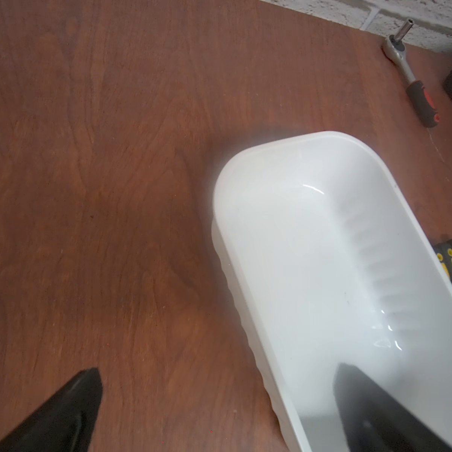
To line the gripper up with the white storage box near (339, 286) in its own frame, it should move 115 mm to the right and 71 mm down.
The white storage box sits 247 mm from the camera.
